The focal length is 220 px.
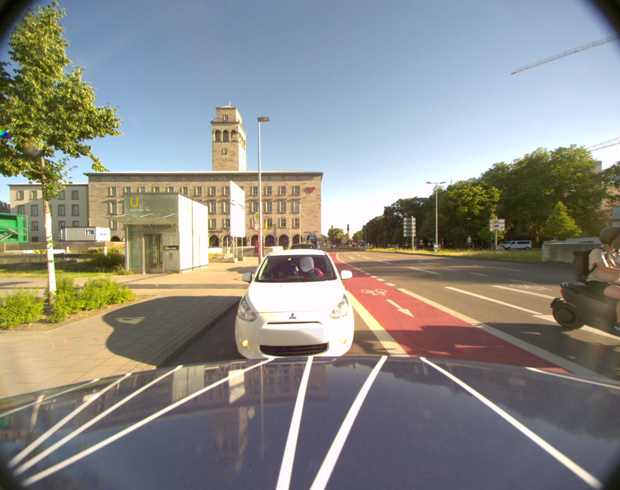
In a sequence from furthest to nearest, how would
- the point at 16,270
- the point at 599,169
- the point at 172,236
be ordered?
the point at 599,169 > the point at 16,270 > the point at 172,236

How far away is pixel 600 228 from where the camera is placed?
53373 millimetres

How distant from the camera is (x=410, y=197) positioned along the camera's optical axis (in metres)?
73.3

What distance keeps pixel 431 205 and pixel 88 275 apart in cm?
7926

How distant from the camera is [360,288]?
26.7ft

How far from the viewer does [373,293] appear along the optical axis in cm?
729

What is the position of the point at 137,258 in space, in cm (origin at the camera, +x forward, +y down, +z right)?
(1130, 56, -903)

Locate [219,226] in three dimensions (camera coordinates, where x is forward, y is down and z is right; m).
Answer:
(55.69, -5.27, -23.38)

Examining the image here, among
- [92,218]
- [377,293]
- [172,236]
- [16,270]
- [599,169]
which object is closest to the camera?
[377,293]

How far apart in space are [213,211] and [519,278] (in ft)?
204

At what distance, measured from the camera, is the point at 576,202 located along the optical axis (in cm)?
5159

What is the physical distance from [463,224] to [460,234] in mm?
4362

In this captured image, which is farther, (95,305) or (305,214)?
(305,214)

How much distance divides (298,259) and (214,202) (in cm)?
5805

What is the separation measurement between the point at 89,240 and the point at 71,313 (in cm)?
5641

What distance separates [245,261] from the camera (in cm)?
2148

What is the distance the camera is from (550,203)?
5322cm

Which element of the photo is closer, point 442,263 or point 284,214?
point 442,263

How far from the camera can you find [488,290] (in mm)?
7215

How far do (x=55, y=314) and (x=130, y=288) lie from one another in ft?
12.7

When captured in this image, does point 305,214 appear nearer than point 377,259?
No

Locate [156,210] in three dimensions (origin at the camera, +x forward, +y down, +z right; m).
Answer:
(11.26, -1.92, -8.02)

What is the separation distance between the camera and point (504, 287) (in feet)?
24.8
